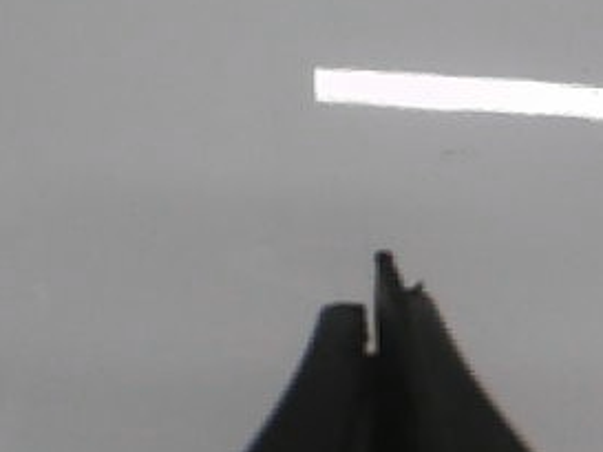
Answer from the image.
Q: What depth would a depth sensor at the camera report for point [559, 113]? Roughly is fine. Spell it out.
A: Fourteen inches.
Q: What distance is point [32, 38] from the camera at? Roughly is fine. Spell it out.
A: Fifteen inches.
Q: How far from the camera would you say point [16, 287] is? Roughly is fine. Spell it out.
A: Fifteen inches.
